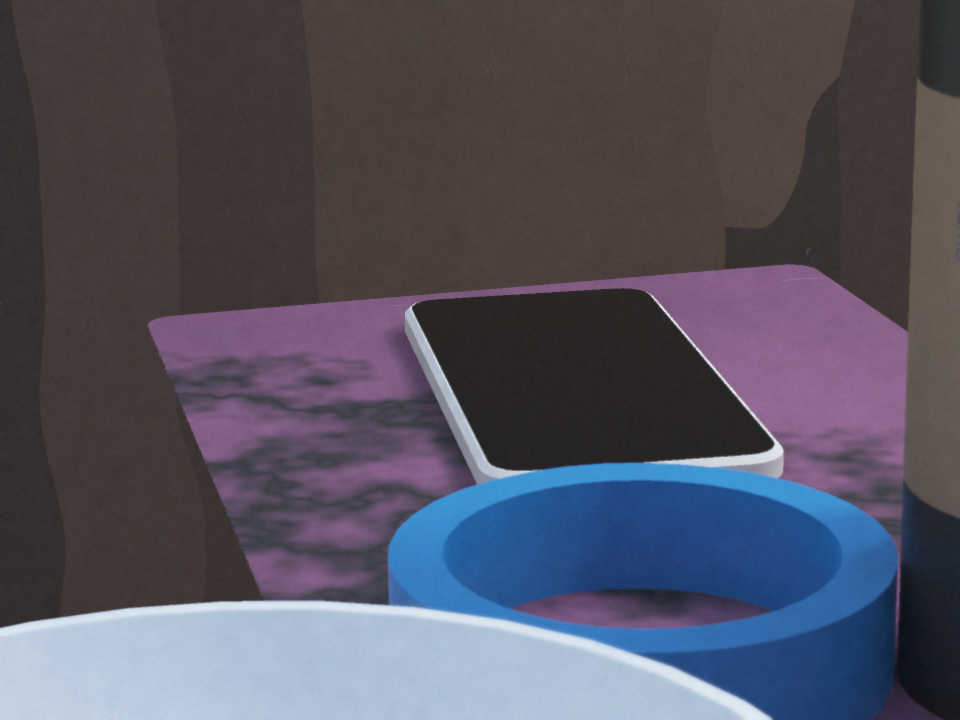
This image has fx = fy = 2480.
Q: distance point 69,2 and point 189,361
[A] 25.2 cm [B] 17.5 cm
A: [B] 17.5 cm
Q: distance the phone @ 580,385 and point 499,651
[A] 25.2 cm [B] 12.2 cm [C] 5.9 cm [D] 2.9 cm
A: [A] 25.2 cm
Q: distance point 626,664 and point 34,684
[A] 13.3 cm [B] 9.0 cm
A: [B] 9.0 cm
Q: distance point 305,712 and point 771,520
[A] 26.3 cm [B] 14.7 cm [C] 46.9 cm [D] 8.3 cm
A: [B] 14.7 cm
